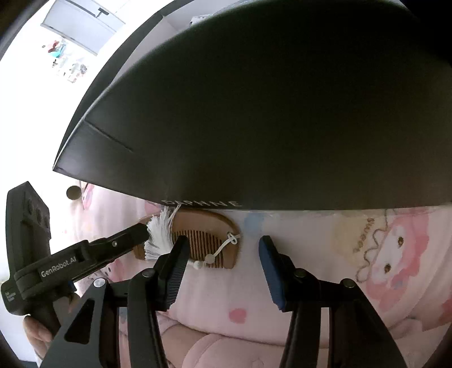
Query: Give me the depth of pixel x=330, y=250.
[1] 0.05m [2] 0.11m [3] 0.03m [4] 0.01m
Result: 2
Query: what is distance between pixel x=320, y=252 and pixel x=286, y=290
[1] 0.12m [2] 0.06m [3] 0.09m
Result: 2
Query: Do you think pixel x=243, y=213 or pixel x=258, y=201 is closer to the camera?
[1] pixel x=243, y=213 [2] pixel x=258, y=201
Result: 2
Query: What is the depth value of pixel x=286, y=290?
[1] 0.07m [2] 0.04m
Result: 1
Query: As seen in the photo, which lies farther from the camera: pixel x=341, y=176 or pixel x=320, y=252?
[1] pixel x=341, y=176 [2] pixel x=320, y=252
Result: 2
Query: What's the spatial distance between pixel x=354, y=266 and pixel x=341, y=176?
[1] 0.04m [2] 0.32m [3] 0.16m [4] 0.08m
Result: 4
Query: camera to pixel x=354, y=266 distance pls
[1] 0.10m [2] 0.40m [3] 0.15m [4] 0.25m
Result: 1
